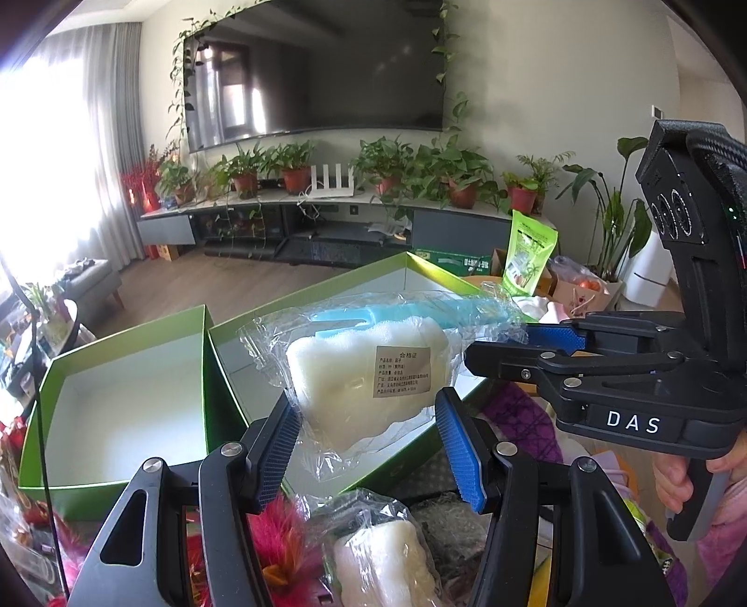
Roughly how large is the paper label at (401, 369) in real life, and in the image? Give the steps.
Actual span ≈ 1.9 cm
Edge pixels: (401, 346), (401, 395)
Apparent span = 395 - 346 = 49 px
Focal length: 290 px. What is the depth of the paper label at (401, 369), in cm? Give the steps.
Distance = focal length × actual span / apparent span = 290 × 1.9 / 49 = 11.2 cm
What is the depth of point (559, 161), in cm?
104.1
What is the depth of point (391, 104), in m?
1.116
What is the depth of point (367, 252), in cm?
141.8
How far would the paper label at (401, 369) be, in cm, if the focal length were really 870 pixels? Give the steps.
Distance = focal length × actual span / apparent span = 870 × 1.9 / 49 = 33.7 cm
